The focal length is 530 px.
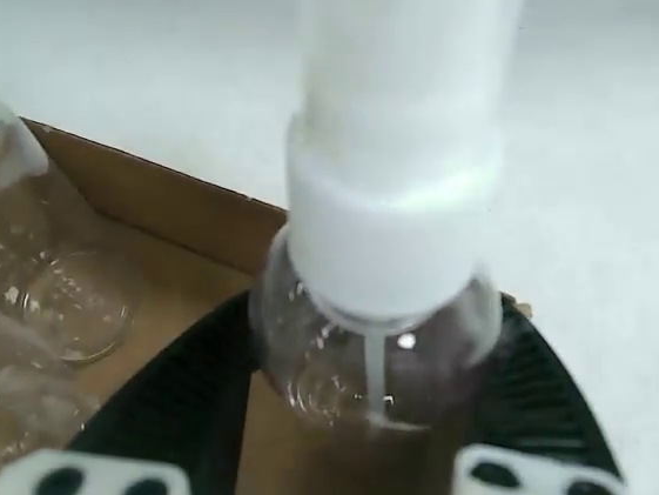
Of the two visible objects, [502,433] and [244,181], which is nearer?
[502,433]

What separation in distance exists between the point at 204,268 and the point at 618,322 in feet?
0.503

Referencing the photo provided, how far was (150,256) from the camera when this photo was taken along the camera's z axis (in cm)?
20.8

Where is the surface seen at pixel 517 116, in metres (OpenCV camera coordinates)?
(0.084, -0.058, 0.238)

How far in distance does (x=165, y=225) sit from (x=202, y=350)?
0.103 meters

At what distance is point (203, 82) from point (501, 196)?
145 millimetres

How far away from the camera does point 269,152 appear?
0.229m

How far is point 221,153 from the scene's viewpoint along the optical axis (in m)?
0.230

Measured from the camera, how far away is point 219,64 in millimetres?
253

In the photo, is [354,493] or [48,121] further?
[48,121]

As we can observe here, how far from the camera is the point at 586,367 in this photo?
0.183 metres

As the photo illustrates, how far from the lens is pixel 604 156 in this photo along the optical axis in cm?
22.8

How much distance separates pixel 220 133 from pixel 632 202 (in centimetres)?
17.5

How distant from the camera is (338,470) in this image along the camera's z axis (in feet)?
0.571

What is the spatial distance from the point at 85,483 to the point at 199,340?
41 millimetres

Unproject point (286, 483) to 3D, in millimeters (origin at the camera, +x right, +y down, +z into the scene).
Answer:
(-14, 76, 173)

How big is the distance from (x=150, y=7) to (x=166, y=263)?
15.1 centimetres

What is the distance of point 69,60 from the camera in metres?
0.257

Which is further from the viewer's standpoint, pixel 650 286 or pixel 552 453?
pixel 650 286

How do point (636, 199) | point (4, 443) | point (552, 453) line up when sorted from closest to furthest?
point (552, 453) → point (4, 443) → point (636, 199)

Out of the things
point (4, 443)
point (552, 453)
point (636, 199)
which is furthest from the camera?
point (636, 199)

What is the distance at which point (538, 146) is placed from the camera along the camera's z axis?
0.755 ft

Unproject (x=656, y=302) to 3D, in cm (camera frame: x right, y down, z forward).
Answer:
(11.9, 2.0, 19.5)
